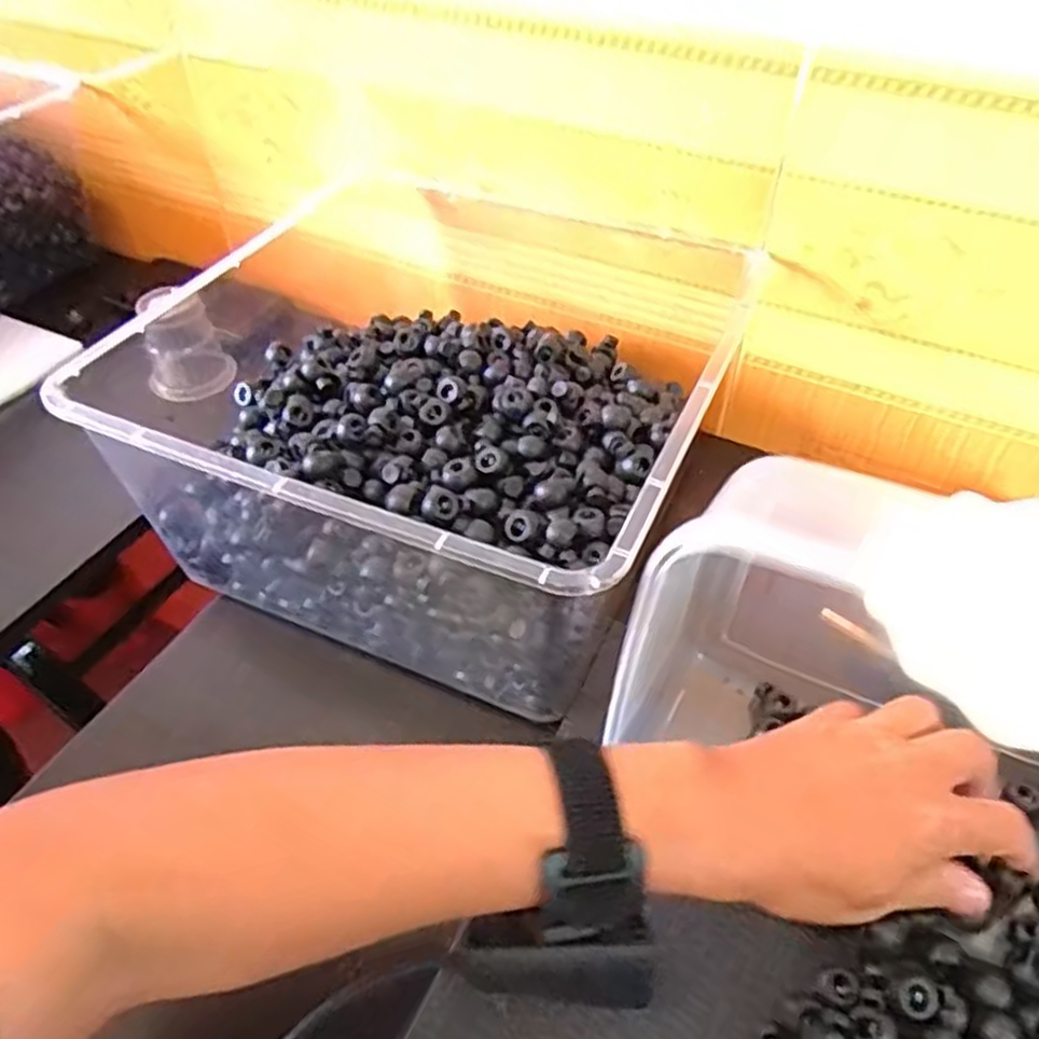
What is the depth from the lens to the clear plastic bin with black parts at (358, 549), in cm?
49.3
